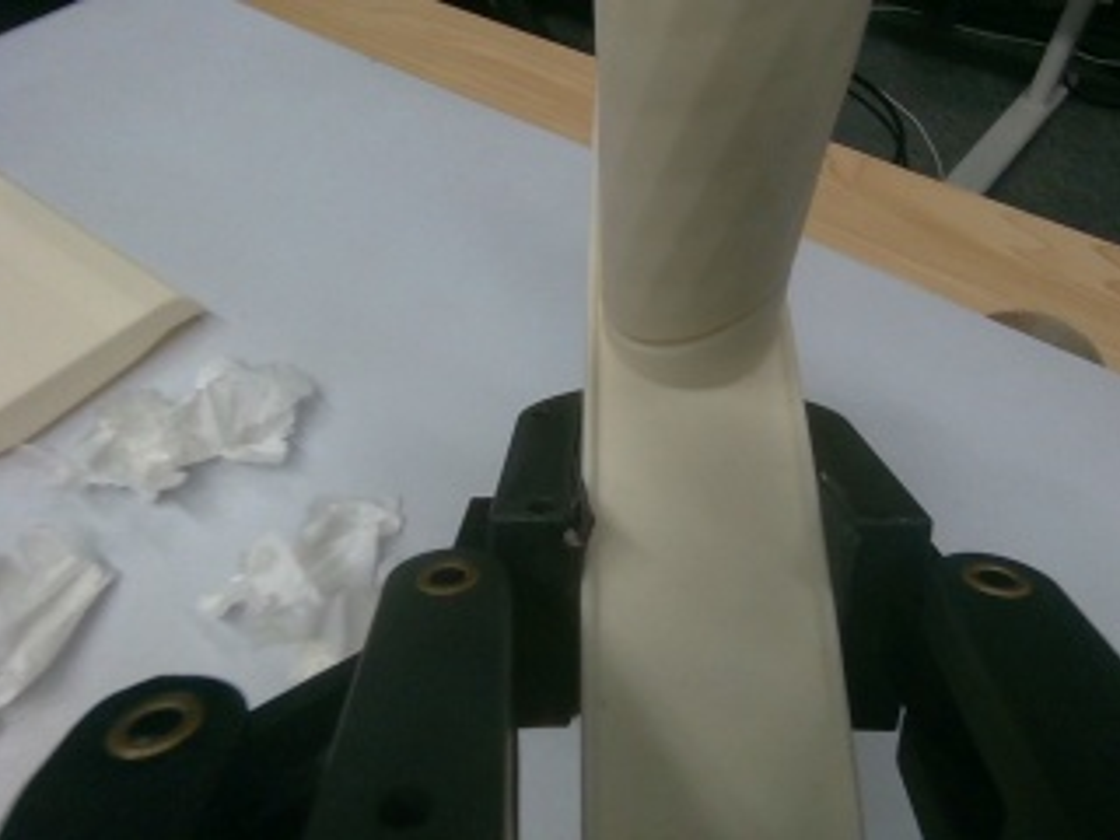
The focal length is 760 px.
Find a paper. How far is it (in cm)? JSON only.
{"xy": [299, 596], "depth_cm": 18.7}
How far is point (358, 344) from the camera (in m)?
0.277
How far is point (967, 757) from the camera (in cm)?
6.2
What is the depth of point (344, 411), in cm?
25.9
